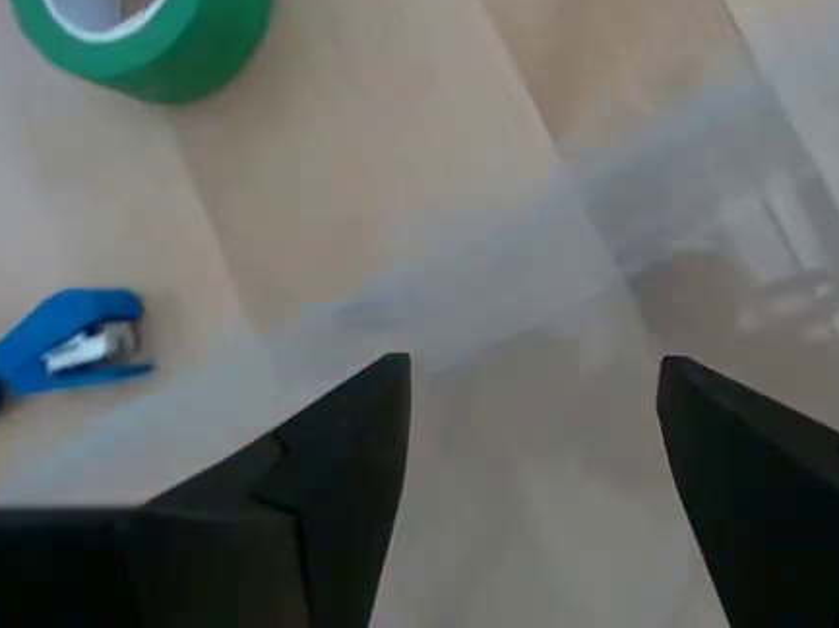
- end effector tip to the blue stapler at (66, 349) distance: 13.2cm
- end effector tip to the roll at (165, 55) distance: 12.2cm
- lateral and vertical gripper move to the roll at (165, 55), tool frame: left: 8.8cm and up: 5.4cm
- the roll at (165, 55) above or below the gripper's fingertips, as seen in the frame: above
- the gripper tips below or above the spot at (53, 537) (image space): above
